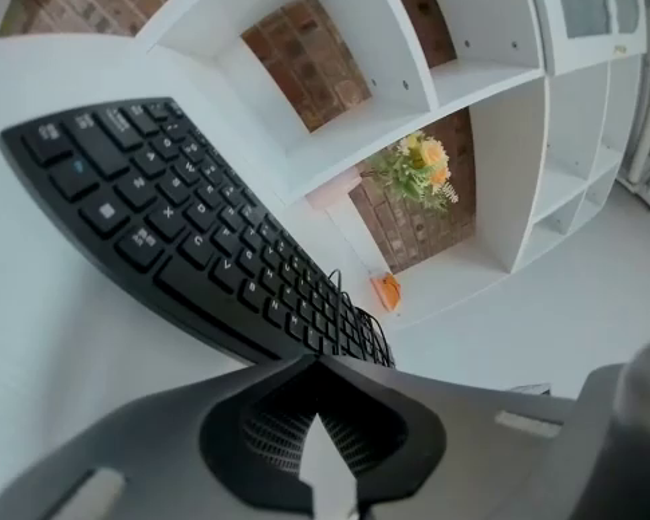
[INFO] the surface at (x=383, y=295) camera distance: 29.1 inches
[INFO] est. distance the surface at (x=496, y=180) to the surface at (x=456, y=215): 13.4 inches
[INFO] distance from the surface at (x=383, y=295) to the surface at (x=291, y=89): 28.1 inches
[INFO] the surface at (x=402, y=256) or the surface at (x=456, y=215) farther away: The surface at (x=402, y=256)
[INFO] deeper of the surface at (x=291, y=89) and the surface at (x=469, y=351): The surface at (x=469, y=351)
